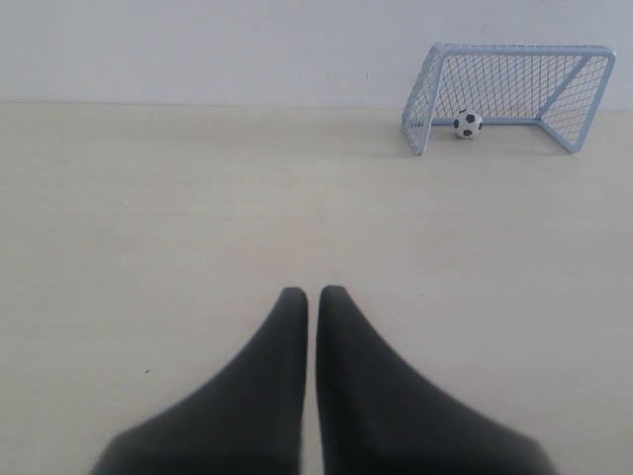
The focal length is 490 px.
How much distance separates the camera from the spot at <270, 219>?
Around 46.7 cm

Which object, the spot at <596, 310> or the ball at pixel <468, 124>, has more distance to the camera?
The ball at pixel <468, 124>

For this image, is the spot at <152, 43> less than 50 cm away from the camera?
No

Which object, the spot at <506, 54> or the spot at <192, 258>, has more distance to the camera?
The spot at <506, 54>

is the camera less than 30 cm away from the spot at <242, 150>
No

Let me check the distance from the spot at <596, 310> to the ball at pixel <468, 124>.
Around 30.1 cm

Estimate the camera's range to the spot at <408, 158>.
Around 58.1 cm

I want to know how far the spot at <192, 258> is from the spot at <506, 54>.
Around 43.1 cm

